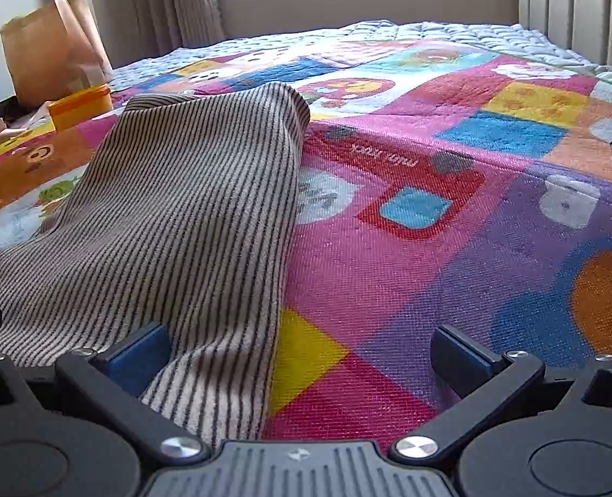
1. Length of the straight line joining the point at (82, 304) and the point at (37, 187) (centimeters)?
30.2 cm
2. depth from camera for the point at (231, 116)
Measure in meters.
0.269 m
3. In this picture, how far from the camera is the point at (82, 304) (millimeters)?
158 mm
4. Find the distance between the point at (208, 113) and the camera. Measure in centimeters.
27.6 cm
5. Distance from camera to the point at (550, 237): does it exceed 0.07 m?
Yep
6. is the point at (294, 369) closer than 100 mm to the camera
Nope
